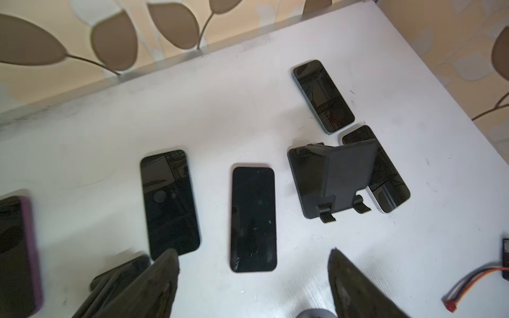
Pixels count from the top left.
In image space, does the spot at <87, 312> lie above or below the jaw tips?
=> below
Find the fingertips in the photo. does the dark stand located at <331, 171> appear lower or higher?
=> higher
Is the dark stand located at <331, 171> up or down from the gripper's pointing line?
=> down
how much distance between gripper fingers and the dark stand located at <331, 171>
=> ~152 millimeters
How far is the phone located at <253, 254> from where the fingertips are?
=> ~191 millimeters
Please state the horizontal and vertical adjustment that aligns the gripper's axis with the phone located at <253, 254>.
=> left by 1 millimeter / down by 153 millimeters
